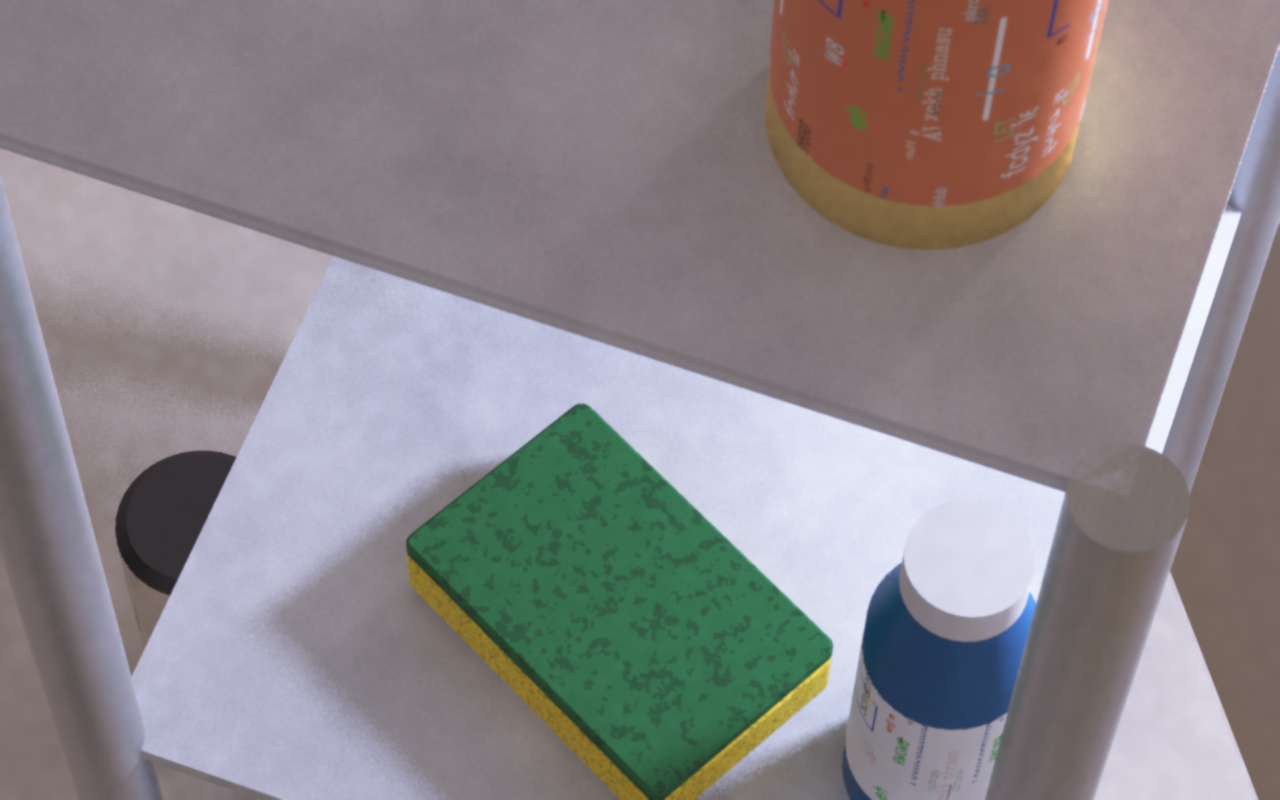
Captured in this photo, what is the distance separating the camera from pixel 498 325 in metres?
0.97

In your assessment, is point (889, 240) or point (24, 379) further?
point (24, 379)

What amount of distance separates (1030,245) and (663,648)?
27.4 centimetres

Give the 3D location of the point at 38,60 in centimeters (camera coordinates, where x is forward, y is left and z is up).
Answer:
(66.0, 11.3, 6.4)

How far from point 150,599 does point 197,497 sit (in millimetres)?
36

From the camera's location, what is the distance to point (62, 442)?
76.3 cm

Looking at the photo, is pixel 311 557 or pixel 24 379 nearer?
pixel 24 379

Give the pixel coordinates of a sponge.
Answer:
(618,611)

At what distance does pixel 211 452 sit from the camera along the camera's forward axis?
1.13 meters

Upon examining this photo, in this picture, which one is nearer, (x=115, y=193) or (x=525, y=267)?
(x=525, y=267)

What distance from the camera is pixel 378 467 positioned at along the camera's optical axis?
946 millimetres

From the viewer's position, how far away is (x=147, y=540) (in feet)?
3.65

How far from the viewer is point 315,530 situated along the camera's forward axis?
0.94 m

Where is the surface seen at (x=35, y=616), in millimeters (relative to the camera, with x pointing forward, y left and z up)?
(821, 142, -51)

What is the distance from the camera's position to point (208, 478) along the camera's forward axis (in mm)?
1125

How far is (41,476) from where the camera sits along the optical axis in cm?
76.3

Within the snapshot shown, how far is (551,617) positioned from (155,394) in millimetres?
429

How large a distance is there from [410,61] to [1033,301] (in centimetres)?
12.6
